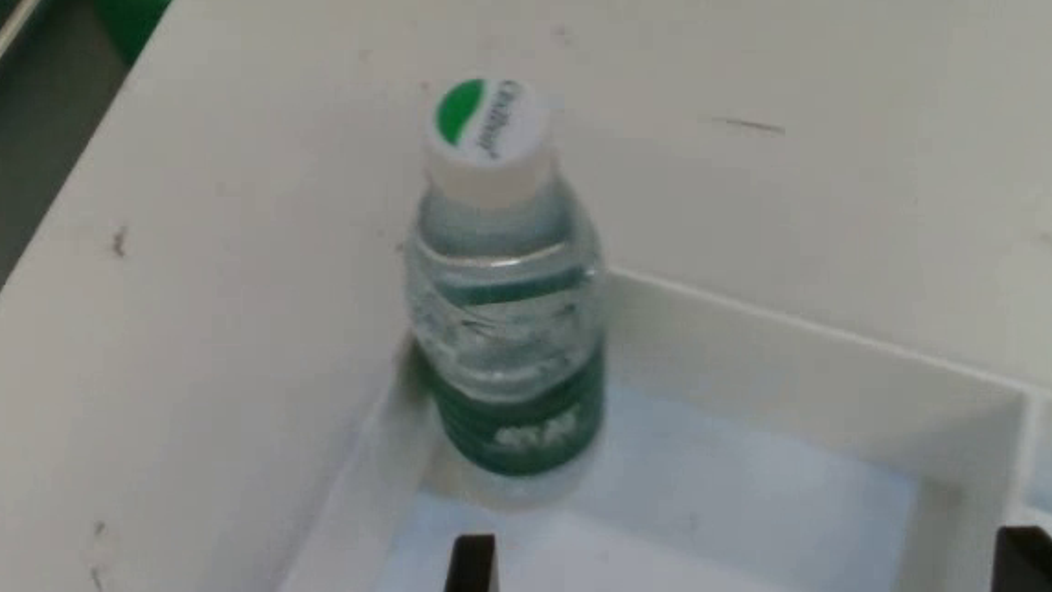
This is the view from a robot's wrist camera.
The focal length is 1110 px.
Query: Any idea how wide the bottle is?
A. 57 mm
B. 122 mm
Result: A
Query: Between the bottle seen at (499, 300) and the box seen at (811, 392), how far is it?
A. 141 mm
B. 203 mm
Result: A
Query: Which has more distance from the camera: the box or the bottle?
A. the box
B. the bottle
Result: A
